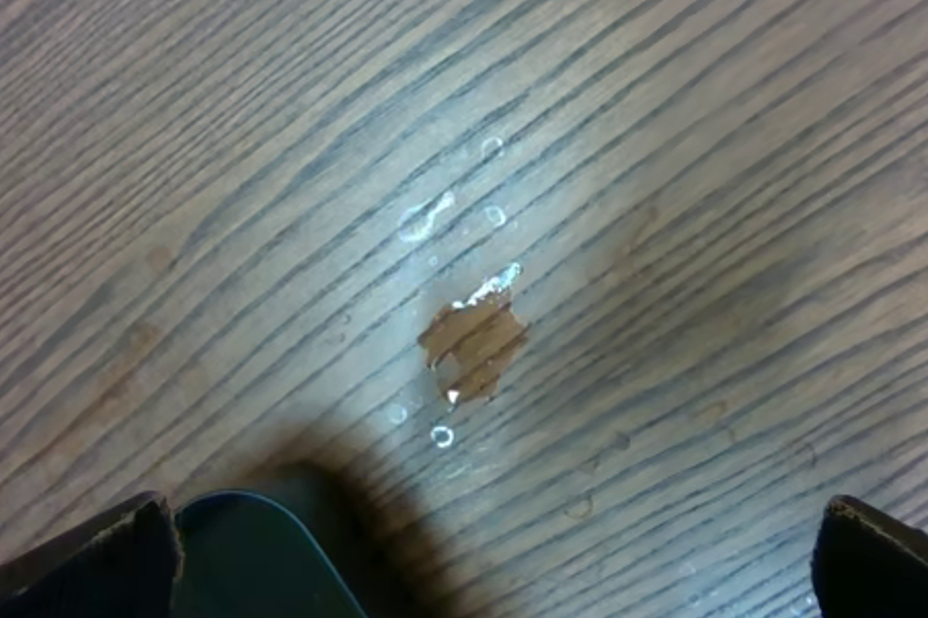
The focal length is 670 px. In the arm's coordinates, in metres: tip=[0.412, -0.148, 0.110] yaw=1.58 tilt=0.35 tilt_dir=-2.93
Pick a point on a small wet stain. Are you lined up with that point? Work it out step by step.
Small wet stain: pixel (473, 339)
Where the gripper would land: (521, 364)
Offset right in the picture ≈ -0.016 m
Offset up in the picture ≈ 0.007 m
Picture right, in the arm's axes = (cos(yaw), sin(yaw)) = (cos(1.58), sin(1.58)) = (-0.009, 1.000)
Picture up, in the arm's axes = (-sin(yaw), cos(yaw)) = (-1.000, -0.009)
Move = offset right · picture right + offset up · picture up = -0.016 · (-0.009, 1.000) + 0.007 · (-1.000, -0.009) = (-0.007, -0.016) m
Goal = tip + move = (0.412, -0.148) + (-0.007, -0.016) = (0.405, -0.164) m
Length of the move = √((-0.007)² + (-0.016)²) = 0.017 m
Lined up (within 0.02 m)? 0.017 < 0.02, so yes
